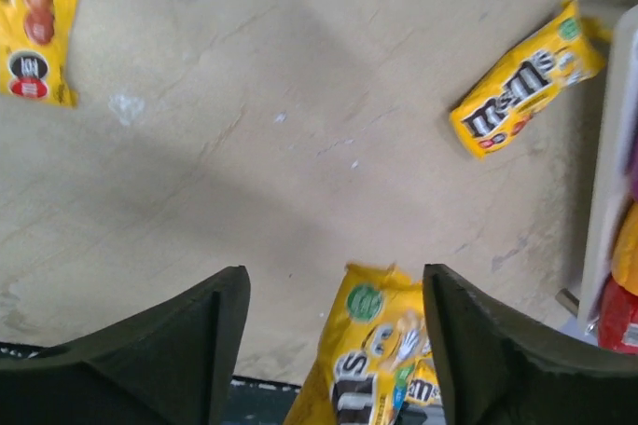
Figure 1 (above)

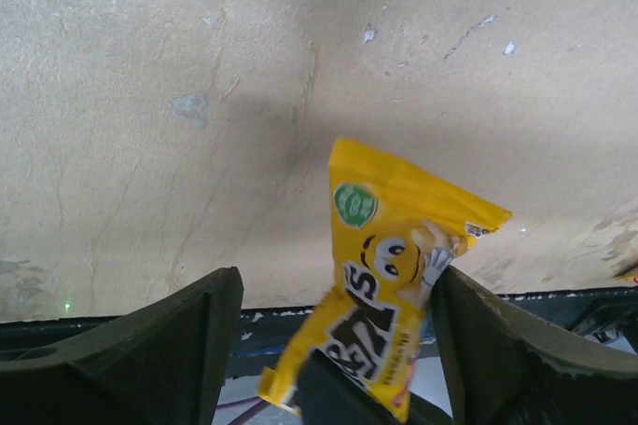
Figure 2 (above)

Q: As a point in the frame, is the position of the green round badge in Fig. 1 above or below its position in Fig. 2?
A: Below
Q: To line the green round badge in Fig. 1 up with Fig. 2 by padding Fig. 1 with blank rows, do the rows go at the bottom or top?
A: Bottom
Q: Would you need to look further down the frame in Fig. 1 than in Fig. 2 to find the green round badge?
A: Yes
